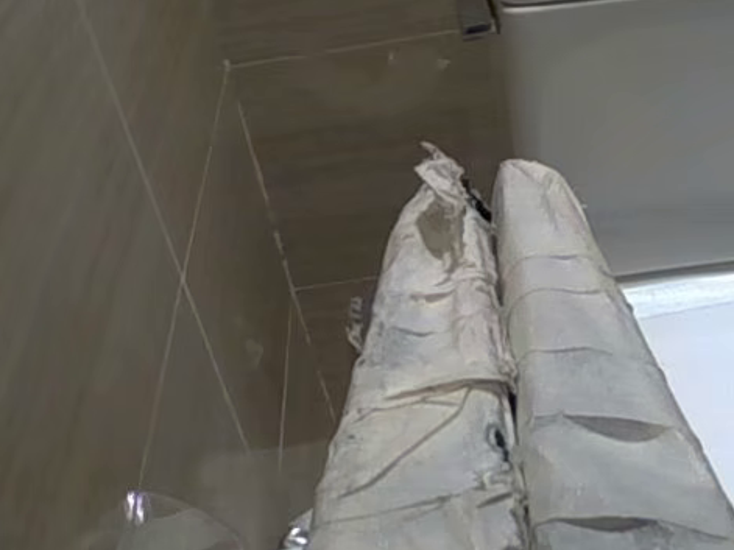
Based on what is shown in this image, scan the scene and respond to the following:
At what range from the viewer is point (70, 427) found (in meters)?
0.532

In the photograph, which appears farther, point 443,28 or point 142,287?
point 443,28

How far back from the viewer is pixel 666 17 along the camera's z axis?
73.9 centimetres

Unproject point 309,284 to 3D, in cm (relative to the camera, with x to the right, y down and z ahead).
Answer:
(-7.3, 1.2, 124.8)

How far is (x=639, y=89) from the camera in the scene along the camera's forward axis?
0.778m

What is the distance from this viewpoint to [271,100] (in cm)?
107.5

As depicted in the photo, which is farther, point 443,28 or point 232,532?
point 443,28

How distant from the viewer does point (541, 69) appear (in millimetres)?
767

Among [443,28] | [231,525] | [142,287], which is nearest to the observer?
[142,287]

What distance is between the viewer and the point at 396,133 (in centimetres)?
111.0

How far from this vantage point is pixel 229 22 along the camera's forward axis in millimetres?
1015

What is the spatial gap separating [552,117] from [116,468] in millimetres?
427

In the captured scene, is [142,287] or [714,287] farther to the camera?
[714,287]

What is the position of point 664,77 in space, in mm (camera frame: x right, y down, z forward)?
(229, -153, 773)

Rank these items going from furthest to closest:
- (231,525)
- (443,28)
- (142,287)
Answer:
(443,28), (231,525), (142,287)

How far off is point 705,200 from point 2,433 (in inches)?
24.24

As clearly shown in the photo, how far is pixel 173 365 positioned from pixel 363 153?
465 millimetres

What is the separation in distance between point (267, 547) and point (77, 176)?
0.468 m

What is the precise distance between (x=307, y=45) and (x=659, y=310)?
1.452ft

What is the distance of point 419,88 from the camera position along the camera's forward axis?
42.34 inches

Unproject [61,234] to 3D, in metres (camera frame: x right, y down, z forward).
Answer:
(-0.168, -0.022, 0.556)

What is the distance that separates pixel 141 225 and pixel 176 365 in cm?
10.9

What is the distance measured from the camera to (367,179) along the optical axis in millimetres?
1152
